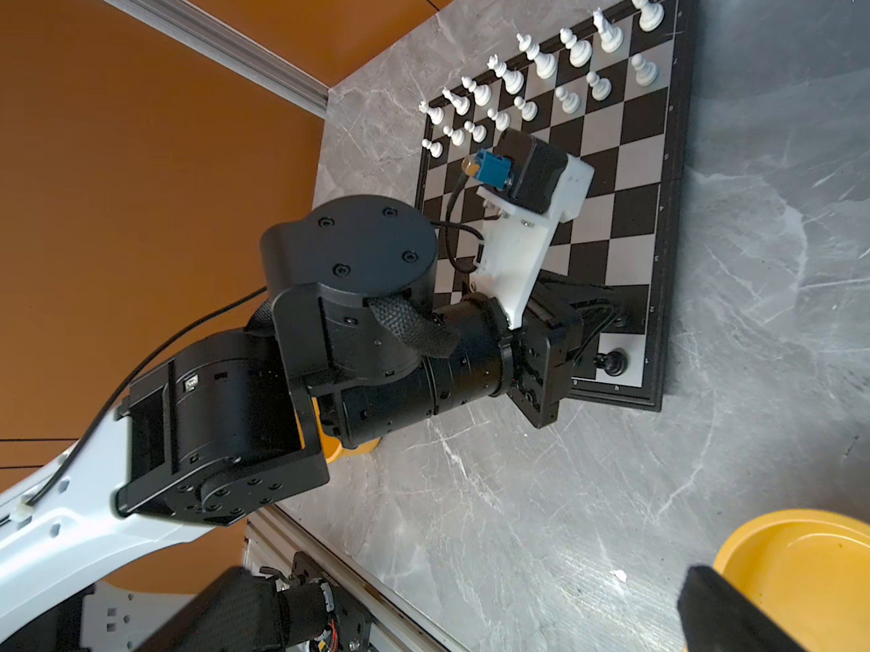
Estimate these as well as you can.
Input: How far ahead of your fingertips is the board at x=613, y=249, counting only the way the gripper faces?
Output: Around 27.7 centimeters
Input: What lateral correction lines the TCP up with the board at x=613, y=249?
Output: Right 12.0 centimeters
